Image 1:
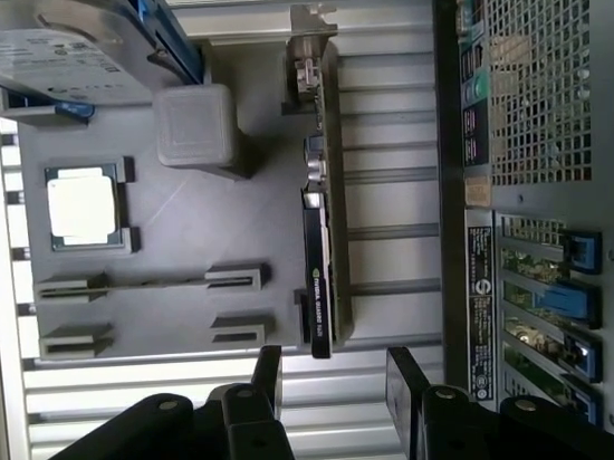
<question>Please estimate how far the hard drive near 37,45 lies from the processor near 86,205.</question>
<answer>It's about 11.9 cm.</answer>
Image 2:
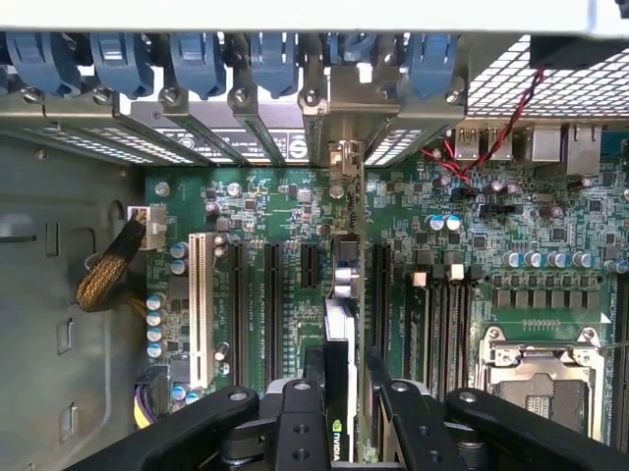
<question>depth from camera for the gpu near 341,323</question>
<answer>I'd estimate 14.5 cm.</answer>
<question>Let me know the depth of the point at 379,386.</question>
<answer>I'd estimate 11.8 cm.</answer>
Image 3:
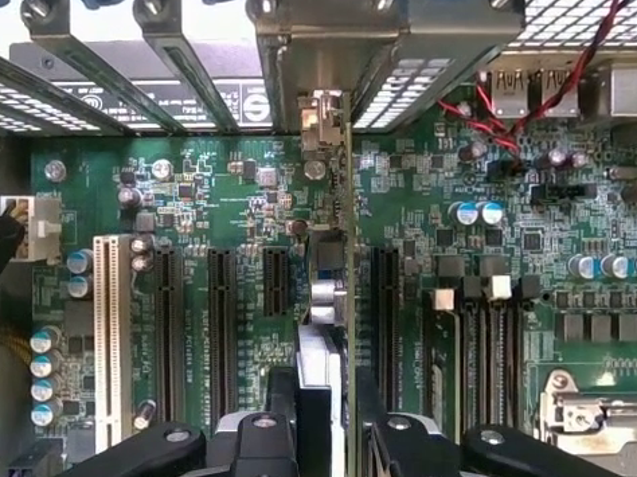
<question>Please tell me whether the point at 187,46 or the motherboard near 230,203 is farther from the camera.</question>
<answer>The motherboard near 230,203 sits farther back.</answer>
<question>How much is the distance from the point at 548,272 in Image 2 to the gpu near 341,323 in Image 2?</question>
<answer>The distance is about 14.9 cm.</answer>
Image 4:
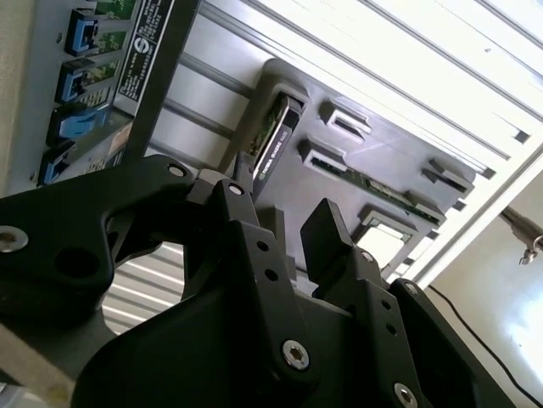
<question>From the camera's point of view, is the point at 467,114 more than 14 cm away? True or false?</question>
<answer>True</answer>
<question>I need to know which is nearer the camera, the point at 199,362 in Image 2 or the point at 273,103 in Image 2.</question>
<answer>The point at 273,103 in Image 2 is closer.</answer>
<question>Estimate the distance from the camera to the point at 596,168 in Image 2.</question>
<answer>I'd estimate 19.1 cm.</answer>
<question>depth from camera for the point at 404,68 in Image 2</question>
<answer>10.7 cm from the camera.</answer>
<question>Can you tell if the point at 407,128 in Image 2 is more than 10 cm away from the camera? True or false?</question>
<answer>True</answer>
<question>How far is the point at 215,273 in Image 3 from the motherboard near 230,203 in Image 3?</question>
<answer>About 2.7 cm.</answer>
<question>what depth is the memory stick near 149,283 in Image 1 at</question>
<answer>Somewhere near 30.0 cm.</answer>
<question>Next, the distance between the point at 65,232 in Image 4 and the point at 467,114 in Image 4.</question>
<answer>Estimated: 31.6 cm.</answer>
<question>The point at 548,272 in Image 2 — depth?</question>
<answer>Roughly 22.3 cm.</answer>
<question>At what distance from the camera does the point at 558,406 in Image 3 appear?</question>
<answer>The camera is 20.6 cm from the point at 558,406 in Image 3.</answer>
